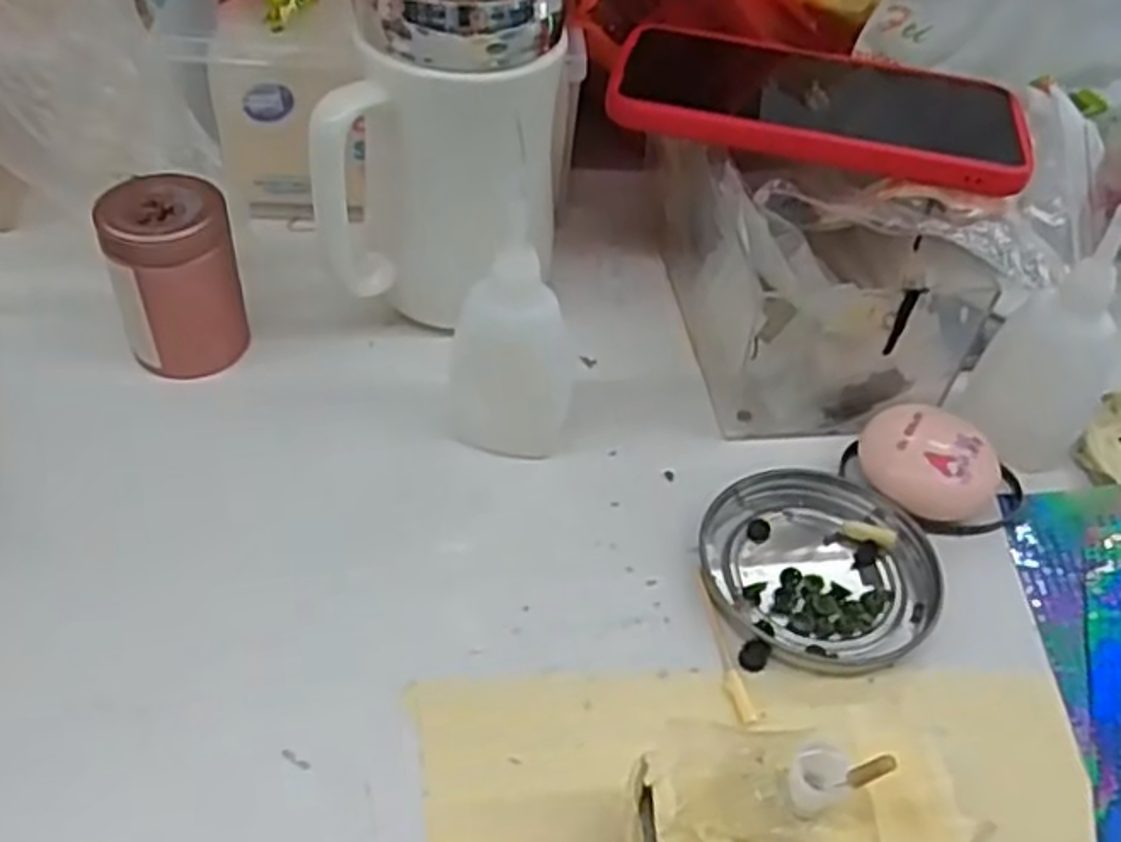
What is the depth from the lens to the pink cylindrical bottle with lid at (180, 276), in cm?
38.5
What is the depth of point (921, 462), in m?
0.361
